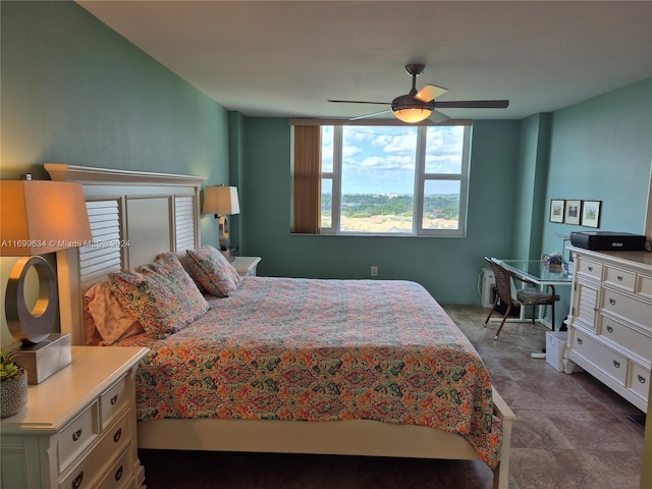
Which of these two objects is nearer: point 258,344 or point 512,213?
point 258,344

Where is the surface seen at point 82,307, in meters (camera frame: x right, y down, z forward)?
(-1.25, 0.32, 2.09)

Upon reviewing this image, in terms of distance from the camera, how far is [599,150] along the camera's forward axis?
3826mm

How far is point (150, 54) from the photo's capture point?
9.21ft

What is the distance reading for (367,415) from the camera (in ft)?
6.61

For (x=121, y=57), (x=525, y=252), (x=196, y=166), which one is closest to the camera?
(x=121, y=57)

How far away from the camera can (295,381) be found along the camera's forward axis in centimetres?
202

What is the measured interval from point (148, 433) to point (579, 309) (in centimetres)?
321

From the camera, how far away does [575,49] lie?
8.47ft

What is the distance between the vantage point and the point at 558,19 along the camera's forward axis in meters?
2.14

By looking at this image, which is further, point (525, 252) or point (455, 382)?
point (525, 252)

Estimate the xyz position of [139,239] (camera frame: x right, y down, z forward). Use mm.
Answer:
(-1222, -30, 2666)

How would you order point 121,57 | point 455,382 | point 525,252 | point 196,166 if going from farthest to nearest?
point 525,252 → point 196,166 → point 121,57 → point 455,382

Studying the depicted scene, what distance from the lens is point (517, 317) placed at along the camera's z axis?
4.91m

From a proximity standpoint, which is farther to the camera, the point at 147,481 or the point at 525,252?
the point at 525,252

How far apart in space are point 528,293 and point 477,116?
88.5 inches

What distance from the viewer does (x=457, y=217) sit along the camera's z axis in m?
5.46

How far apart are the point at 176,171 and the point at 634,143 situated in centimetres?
379

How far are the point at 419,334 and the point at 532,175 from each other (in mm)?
3527

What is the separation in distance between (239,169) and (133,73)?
2.42m

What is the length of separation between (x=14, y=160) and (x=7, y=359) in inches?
33.1

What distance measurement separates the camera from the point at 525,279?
3.91 meters

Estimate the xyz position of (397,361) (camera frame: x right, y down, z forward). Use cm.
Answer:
(36, 58, 203)
